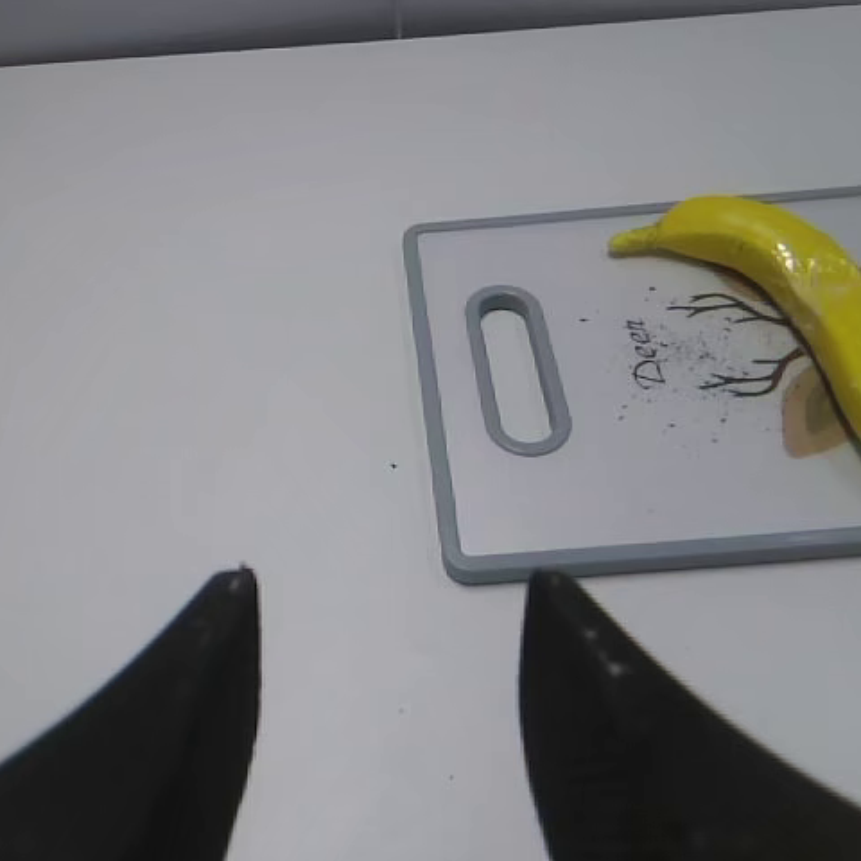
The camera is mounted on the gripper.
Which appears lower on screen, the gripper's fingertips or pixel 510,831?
Pixel 510,831.

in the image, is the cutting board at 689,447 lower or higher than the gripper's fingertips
Higher.

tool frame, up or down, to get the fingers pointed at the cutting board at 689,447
down

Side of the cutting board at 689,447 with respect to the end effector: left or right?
right

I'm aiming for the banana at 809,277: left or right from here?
right

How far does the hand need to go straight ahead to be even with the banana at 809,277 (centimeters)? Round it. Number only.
32

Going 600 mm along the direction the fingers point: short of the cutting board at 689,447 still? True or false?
False.

